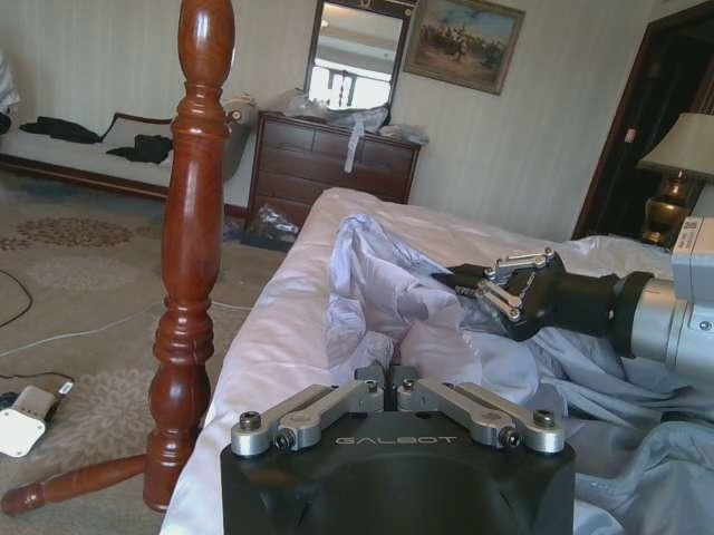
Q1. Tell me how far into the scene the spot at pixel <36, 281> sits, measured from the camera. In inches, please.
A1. 74.0 in

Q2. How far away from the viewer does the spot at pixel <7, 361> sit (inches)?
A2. 52.7 in

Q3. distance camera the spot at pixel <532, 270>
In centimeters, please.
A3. 40.0 cm

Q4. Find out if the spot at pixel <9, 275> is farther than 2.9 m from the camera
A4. no

